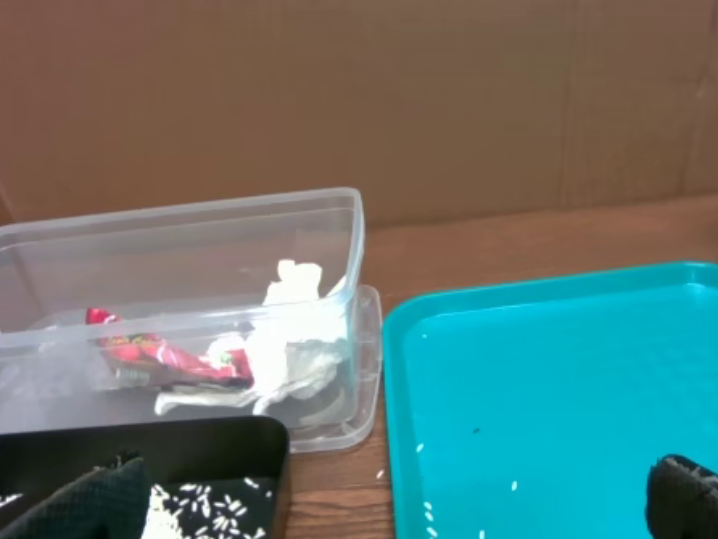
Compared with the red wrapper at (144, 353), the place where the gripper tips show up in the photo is lower.
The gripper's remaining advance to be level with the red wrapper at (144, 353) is 7in.
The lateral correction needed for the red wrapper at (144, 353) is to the left.
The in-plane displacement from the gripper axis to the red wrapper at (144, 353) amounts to 6in left and 4in down.
